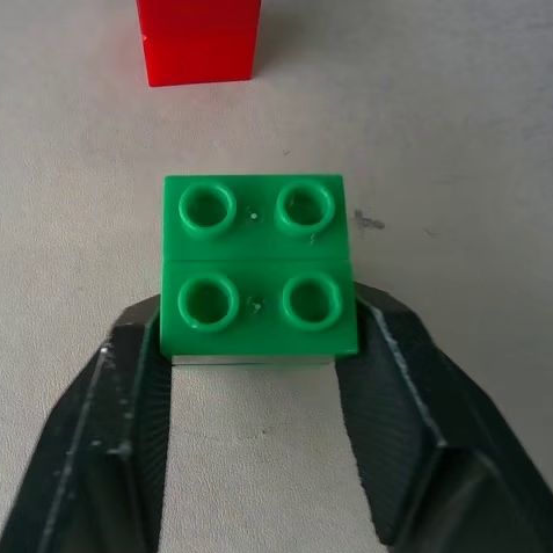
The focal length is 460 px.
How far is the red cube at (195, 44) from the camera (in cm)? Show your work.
Physical span: about 3.2 cm
Opposite edges: (143, 44), (256, 44)
Span in the image = 256 - 143 = 113 px
Distance = focal length * physical span / span in the image = 460 * 3.2 / 113 = 13.0 cm
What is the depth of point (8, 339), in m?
0.117
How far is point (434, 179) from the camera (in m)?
0.128
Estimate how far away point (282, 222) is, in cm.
8.2
